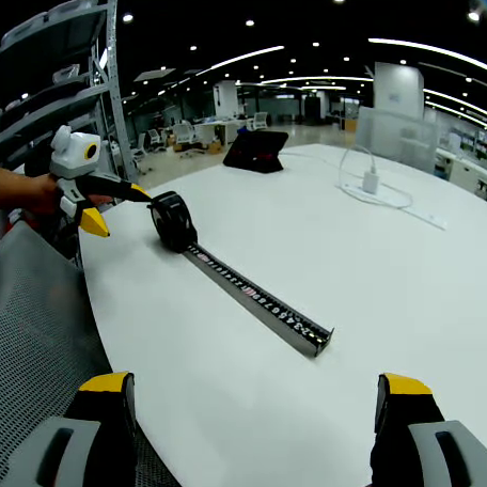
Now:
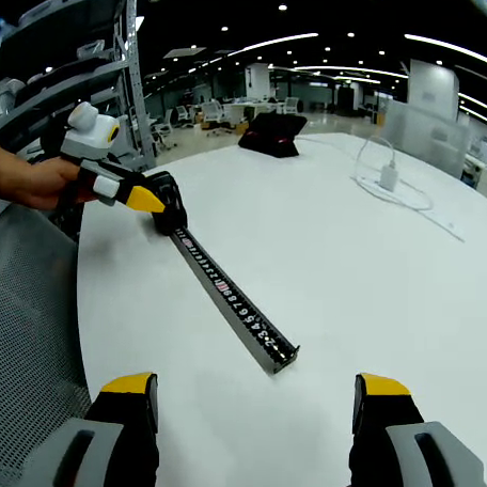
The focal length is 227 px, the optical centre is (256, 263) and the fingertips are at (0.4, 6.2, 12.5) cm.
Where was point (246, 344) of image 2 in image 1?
[282, 336]
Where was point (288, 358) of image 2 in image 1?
[325, 341]
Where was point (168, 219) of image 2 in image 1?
[179, 237]
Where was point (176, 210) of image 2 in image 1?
[186, 229]
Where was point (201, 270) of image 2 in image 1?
[224, 280]
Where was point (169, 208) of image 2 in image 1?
[181, 227]
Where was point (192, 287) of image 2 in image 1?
[218, 297]
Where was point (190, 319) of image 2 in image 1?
[223, 325]
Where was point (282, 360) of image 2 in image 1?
[320, 343]
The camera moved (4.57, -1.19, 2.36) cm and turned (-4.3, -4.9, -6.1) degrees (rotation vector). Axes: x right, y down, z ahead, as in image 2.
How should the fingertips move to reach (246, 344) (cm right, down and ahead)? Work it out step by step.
In image 1: (282, 336)
Lens distortion: small
Without the rotation = (282, 336) rotated by (4.3, 4.9, 6.1) degrees = (294, 322)
Disparity in x = 294 - 246 = 48 px
Pixels from centre = 294 - 256 = 38 px
Depth = (focal length × move right - pixels from centre × move ahead) / disparity = (227 × 4.57 - 38 × 2.36) / 48 = (1037.39 - 89.68) / 48 = 947.71 / 48 = 19.7 cm
Right of the camera ≈ -0.9 cm
Down from the camera ≈ 7.4 cm
From the fingertips = (right, down, depth) - fingertips = (-0.9, 7.4, 19.7) - (0.4, 6.2, 12.5) = (-1.3, 1.2, 7.2) cm
Between the fingers? no
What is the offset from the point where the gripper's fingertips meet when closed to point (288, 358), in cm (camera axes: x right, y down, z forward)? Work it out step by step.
In image 1: (325, 341)
Lens distortion: small
Without the rotation = (325, 341) rotated by (4.3, 4.9, 6.1) degrees = (337, 332)
Disparity in x = 337 - 288 = 49 px
Pixels from centre = 337 - 256 = 81 px
Depth = (focal length × move right - pixels from centre × move ahead) / disparity = (227 × 4.57 - 81 × 2.36) / 49 = (1037.39 - 191.16) / 49 = 846.23 / 49 = 17.3 cm
Right of the camera ≈ 2.7 cm
Down from the camera ≈ 7.7 cm
From the fingertips = (right, down, depth) - fingertips = (2.7, 7.7, 17.3) - (0.4, 6.2, 12.5) = (2.3, 1.5, 4.8) cm
Between the fingers? no
